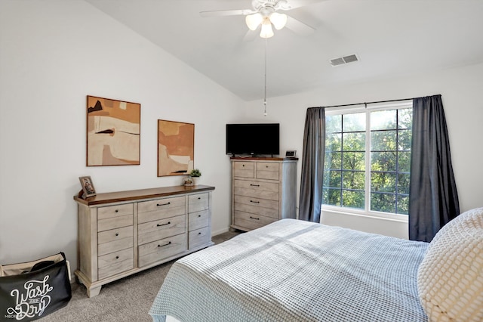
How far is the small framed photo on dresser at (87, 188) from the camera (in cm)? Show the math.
Opposite edges: (85, 175), (89, 197)
Real span ≈ 23.0 cm
Span in pixels = √((89 - 85)² + (197 - 175)²) = 22 px
Focal length ≈ 240 px
Distance = focal length × real span / span in pixels = 240 × 23.0 / 22 = 250.9 cm
